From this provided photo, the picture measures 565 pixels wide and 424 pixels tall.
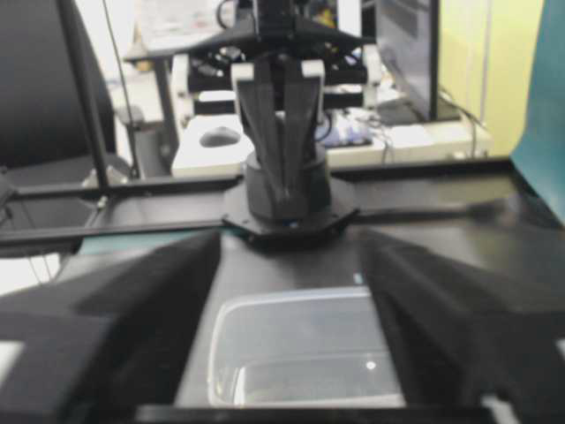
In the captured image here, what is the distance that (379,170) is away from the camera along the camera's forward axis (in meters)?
0.866

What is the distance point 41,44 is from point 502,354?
1499 mm

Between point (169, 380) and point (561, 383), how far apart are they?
74 mm

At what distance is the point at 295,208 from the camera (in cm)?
68.5

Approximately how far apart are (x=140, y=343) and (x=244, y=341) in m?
0.427

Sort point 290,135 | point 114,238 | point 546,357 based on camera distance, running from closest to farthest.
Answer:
point 546,357 → point 290,135 → point 114,238

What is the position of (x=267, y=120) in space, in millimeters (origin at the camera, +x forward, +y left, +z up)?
(375, 7, 65)

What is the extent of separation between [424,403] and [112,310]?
2.54 inches

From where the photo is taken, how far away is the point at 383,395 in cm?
47.5

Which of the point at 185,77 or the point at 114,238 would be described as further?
the point at 114,238

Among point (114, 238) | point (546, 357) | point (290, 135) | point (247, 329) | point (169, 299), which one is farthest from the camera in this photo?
point (114, 238)

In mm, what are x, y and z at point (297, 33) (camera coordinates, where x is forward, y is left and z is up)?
(418, -13, 136)

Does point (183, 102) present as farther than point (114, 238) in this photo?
No

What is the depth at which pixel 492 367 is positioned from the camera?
7.7 cm

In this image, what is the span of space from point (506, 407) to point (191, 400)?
0.451 m

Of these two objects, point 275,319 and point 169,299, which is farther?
point 275,319

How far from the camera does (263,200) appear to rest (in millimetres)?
699

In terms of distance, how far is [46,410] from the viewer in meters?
0.077

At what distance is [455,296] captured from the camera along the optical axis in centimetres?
9.4

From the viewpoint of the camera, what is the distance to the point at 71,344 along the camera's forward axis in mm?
79

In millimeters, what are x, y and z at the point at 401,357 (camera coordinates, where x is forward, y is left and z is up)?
(123, -26, -29)

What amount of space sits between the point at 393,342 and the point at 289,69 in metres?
0.311

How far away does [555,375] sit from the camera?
0.077m
